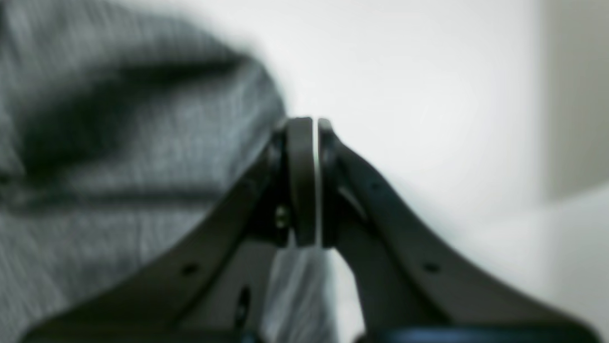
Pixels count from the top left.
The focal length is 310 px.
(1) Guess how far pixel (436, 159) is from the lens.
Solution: 144mm
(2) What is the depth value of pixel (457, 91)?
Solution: 150mm
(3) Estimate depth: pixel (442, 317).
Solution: 48mm
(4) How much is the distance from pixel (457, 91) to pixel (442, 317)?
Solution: 132mm
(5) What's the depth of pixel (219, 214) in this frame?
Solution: 76mm
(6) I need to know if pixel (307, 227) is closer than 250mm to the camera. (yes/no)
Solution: yes
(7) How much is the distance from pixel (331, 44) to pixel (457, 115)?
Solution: 74mm
